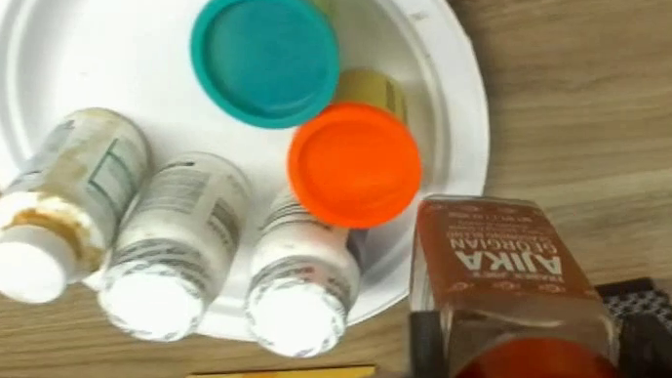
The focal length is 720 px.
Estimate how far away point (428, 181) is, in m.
0.320
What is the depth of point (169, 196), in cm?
28.7
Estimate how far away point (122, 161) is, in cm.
29.5
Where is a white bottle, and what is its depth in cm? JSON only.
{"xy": [57, 212], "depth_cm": 25.6}
